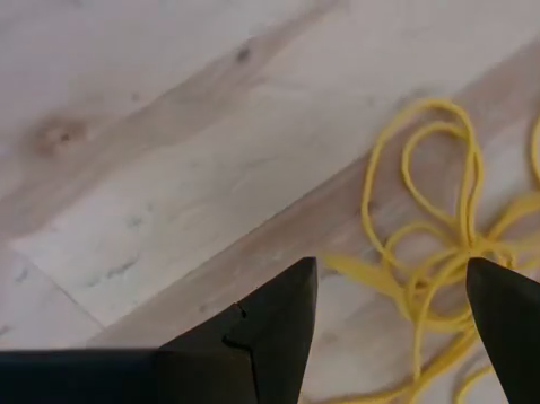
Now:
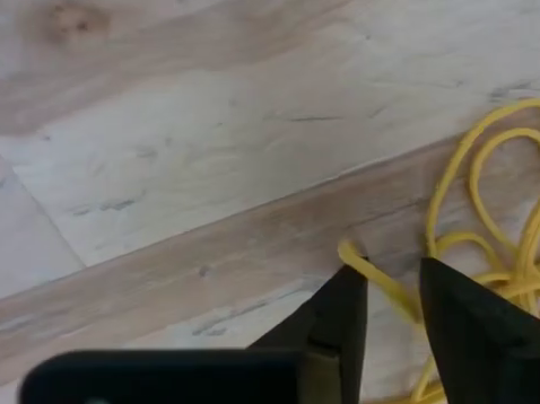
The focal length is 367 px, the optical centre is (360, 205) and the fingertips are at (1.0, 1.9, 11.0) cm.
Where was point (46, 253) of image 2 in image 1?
[70, 324]
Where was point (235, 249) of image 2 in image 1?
[224, 283]
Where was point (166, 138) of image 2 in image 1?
[148, 206]
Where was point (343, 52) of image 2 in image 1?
[270, 104]
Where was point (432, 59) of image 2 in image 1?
[338, 90]
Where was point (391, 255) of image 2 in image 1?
[358, 255]
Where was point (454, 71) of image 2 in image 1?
[358, 94]
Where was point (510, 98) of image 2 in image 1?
[411, 103]
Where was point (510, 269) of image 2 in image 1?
[457, 242]
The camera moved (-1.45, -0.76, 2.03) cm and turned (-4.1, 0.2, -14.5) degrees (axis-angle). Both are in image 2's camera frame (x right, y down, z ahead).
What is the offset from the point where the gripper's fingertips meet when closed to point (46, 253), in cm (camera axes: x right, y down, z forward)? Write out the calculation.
In image 1: (70, 324)
Lens distortion: small
With the camera's turn undone = (70, 324) rotated by (4.1, -0.2, 14.5) degrees = (55, 221)
Disparity in y = 221 - 253 = -32 px
Pixels from centre = 221 - 205 = 16 px
Depth = (focal length * move down - pixels from centre * move ahead) / disparity = (367 * (-0.76) - 16 * 2.03) / (-32) = (-278.92 - 32.48) / (-32) = -311.4 / (-32) = 9.7 cm
Right of the camera = (x - centre x) * depth / focal length = (46 - 360) * 9.7 / 367 = -8.3 cm
Down from the camera = (y - centre y) * depth / focal length = (253 - 205) * 9.7 / 367 = 1.3 cm
From the fingertips = (right, down, depth) - fingertips = (-8.3, 1.3, 9.7) - (1.0, 1.9, 11.0) = (-9.3, -0.6, -1.3) cm
Between the fingers? no
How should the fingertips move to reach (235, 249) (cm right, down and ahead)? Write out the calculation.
In image 1: (224, 283)
Lens distortion: small
With the camera's turn undone = (224, 283) rotated by (4.1, -0.2, 14.5) degrees = (212, 220)
Disparity in y = 220 - 249 = -29 px
Pixels from centre = 220 - 205 = 15 px
Depth = (focal length * move down - pixels from centre * move ahead) / disparity = (367 * (-0.76) - 15 * 2.03) / (-29) = (-278.92 - 30.45) / (-29) = -309.37 / (-29) = 10.7 cm
Right of the camera = (x - centre x) * depth / focal length = (235 - 360) * 10.7 / 367 = -3.6 cm
Down from the camera = (y - centre y) * depth / focal length = (249 - 205) * 10.7 / 367 = 1.3 cm
From the fingertips = (right, down, depth) - fingertips = (-3.6, 1.3, 10.7) - (1.0, 1.9, 11.0) = (-4.6, -0.6, -0.3) cm
Between the fingers? maybe
